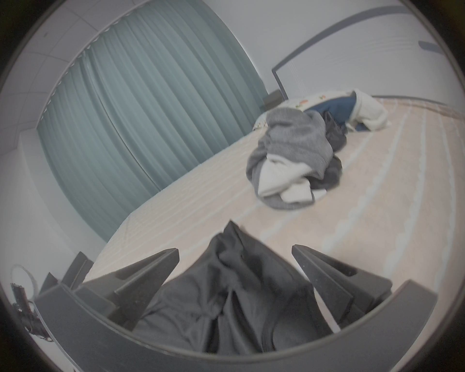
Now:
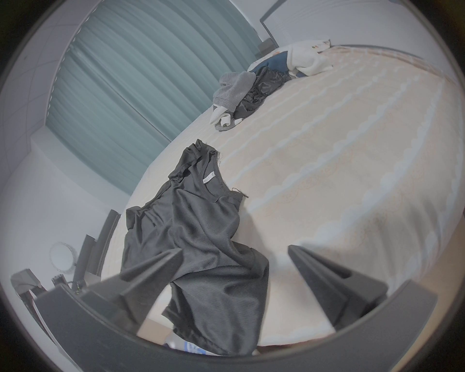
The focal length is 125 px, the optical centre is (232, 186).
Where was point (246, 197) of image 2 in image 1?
out of view
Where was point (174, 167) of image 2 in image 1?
hidden
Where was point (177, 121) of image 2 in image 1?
[171, 169]
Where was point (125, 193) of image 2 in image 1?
[99, 237]
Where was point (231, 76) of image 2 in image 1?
[293, 114]
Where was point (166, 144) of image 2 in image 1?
[154, 192]
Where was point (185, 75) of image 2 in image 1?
[187, 118]
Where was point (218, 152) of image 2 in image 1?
hidden
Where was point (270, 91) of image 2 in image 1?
[340, 146]
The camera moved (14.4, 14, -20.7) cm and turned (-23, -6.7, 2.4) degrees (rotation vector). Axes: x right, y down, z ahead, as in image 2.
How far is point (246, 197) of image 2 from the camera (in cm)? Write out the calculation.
In image 1: out of view, so can't triangulate
Estimated depth: about 17.5 cm
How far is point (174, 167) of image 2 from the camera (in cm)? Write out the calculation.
In image 1: hidden, so can't triangulate
Estimated depth: about 49.8 cm
